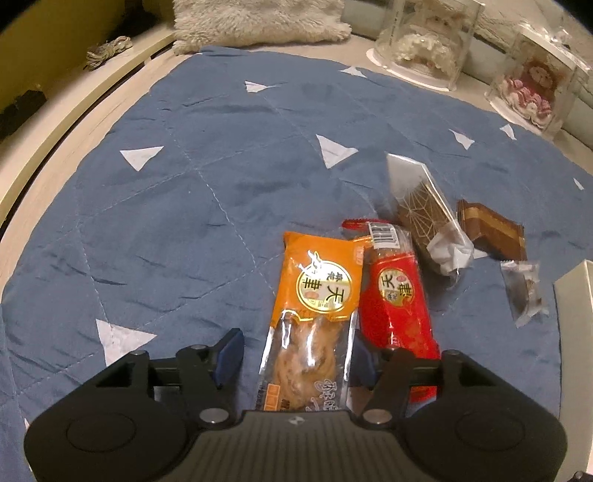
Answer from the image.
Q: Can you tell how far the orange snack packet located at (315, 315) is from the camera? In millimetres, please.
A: 145 mm
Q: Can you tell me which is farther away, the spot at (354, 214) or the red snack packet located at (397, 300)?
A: The spot at (354, 214)
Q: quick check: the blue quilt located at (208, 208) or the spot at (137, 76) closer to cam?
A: The blue quilt located at (208, 208)
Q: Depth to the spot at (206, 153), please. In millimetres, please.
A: 214 mm
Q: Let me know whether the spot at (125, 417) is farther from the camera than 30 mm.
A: Yes
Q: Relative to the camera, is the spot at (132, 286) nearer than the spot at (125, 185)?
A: Yes
